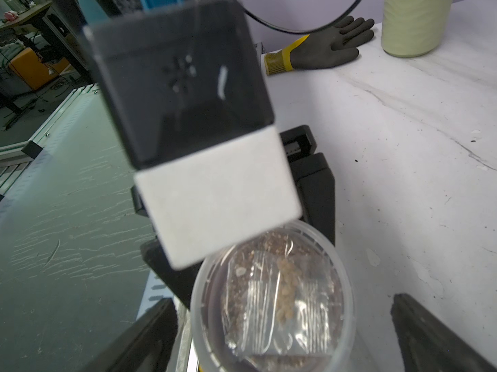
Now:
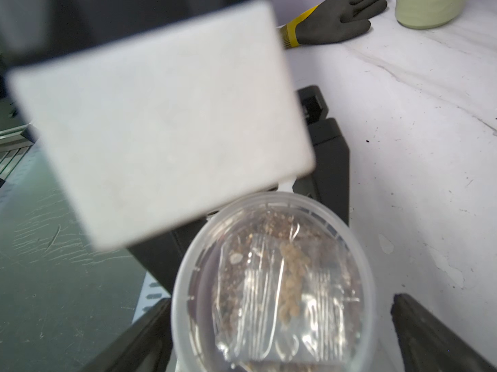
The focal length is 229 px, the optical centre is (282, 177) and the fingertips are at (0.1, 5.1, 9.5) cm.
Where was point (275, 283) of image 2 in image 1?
[273, 291]
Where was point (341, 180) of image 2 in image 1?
[327, 205]
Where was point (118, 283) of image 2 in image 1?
[117, 296]
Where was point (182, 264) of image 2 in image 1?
[197, 277]
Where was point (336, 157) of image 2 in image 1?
[323, 186]
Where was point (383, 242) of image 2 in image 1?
[371, 255]
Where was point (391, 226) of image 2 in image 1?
[378, 241]
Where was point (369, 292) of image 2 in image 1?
[348, 298]
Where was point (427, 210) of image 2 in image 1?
[410, 225]
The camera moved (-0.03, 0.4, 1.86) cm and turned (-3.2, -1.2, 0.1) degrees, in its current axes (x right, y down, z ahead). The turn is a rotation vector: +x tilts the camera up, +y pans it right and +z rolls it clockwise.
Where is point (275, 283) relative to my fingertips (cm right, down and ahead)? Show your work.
Same point in image 1: (273, 291)
Lens distortion: small, but non-square pixels can throw off triangulation
Depth by eye ~ 7.8 cm
Right of the camera ~ -0.2 cm
Down from the camera ~ 3.4 cm
From the fingertips = (right, down, depth) - fingertips = (-0.2, 3.4, 7.8) - (0.1, 5.1, 9.5) = (-0.3, -1.7, -1.7) cm
Between the fingers? no
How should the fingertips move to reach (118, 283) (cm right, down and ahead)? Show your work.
Same point in image 1: (117, 296)
Lens distortion: small
Without the rotation = (117, 296) rotated by (3.2, 1.2, -0.1) degrees = (129, 279)
Shift in x = 129 - 118 = 11 px
Pixels from centre = 129 - 282 = -153 px
Depth = (focal length * move right - pixels from centre * move ahead) / shift = (229 * (-0.03) - (-153) * 1.86) / 11 = (-6.87 - (-284.58)) / 11 = 277.71 / 11 = 25.2 cm
Right of the camera ~ -18.0 cm
Down from the camera ~ 10.9 cm
From the fingertips = (right, down, depth) - fingertips = (-18.0, 10.9, 25.2) - (0.1, 5.1, 9.5) = (-18.1, 5.8, 15.7) cm
Between the fingers? no
